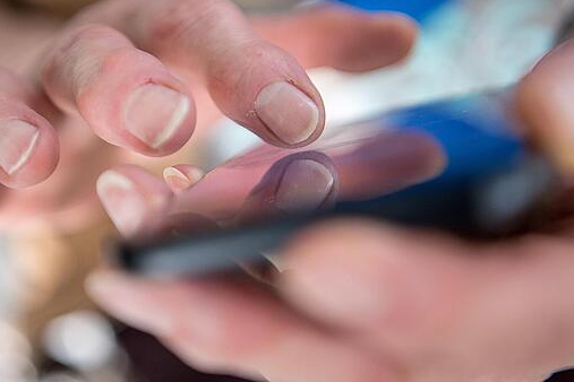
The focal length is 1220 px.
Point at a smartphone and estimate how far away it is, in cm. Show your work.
Position in the image: (356, 182)
Edges: (118, 246), (532, 148)
Span in the image = sqrt((532 - 118)^2 + (246 - 148)^2) = 425 px
Physical span ≈ 10.5 cm
Depth = focal length * physical span / span in the image = 1220 * 10.5 / 425 = 30.1 cm
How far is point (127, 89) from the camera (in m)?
0.352
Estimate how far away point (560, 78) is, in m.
0.306
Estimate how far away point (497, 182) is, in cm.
28.9
